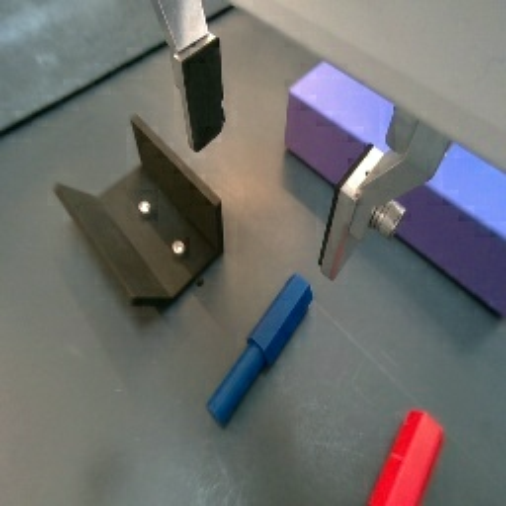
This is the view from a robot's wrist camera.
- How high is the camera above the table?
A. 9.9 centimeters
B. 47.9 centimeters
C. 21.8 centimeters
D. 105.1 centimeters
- C
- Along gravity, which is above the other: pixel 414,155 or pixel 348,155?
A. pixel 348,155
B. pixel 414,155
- B
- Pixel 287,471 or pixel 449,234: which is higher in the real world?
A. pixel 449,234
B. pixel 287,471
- A
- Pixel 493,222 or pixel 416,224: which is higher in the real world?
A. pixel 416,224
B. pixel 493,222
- B
